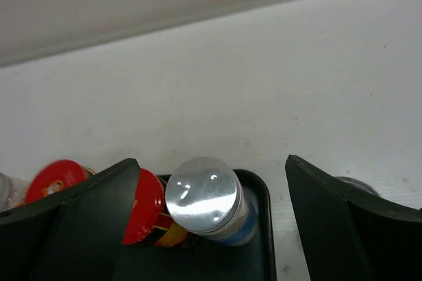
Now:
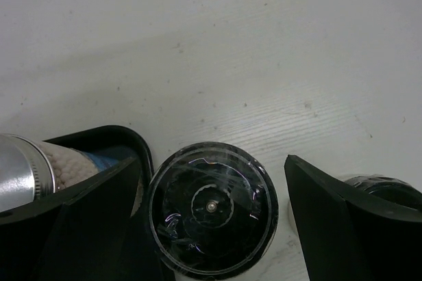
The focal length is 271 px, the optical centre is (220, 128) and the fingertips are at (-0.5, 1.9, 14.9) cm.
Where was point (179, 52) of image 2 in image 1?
[296, 124]
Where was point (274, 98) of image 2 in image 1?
[374, 169]
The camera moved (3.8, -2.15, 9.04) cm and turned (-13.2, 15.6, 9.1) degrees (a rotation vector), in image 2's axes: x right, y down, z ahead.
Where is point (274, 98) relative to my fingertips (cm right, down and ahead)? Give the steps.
Match in image 1: (374, 169)
Lens distortion: small, but there's too little parallax to triangulate reliably
Depth by eye ≈ 27.1 cm
Right of the camera = (x - centre x) * depth / focal length = (274 - 220) * 27.1 / 271 = 5.4 cm
Down from the camera = (y - centre y) * depth / focal length = (98 - 128) * 27.1 / 271 = -3.0 cm
Offset = (right, down, depth) - fingertips = (5.4, -3.0, 27.1) - (-0.5, 1.9, 14.9) = (5.9, -4.9, 12.2) cm
Is that point where the fingertips would close? no
